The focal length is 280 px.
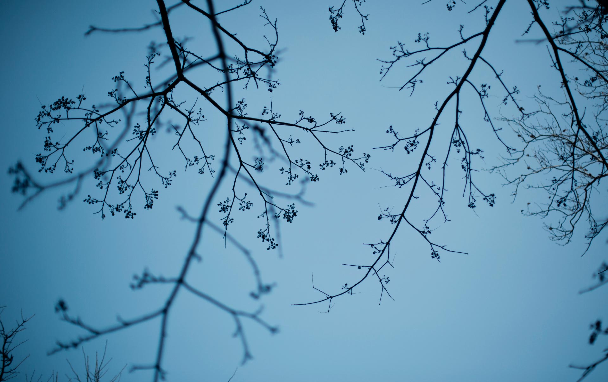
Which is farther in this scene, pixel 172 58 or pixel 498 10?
pixel 172 58

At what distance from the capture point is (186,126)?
320 centimetres

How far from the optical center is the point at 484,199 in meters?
3.03

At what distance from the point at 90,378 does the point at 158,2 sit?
955 centimetres

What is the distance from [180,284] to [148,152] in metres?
1.51

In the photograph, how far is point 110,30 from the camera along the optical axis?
9.73ft

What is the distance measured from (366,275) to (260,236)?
123 centimetres

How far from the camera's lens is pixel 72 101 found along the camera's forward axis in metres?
2.83

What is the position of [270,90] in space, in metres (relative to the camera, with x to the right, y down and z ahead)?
(-0.36, -1.09, 3.06)

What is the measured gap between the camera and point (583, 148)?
5.41 meters

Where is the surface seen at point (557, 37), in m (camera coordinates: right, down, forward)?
(2.66, -1.61, 2.94)

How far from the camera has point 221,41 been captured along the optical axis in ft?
10.1

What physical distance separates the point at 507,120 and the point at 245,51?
4.48 metres

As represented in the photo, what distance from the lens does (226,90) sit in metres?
3.03

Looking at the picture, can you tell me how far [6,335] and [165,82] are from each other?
909 centimetres

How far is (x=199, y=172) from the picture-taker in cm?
313

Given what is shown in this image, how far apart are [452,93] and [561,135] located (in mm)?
2894

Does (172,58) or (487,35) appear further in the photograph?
(172,58)

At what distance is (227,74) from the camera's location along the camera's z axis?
3.04 m

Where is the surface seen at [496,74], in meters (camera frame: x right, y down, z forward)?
(2.00, -1.21, 2.92)
